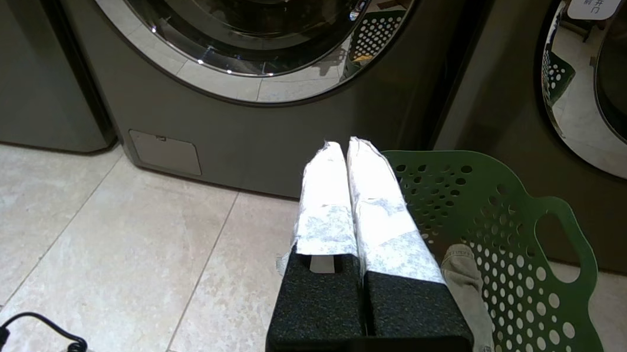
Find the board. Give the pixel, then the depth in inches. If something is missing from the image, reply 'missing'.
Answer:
missing
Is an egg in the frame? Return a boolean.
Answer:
False
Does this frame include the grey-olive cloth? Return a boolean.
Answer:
True
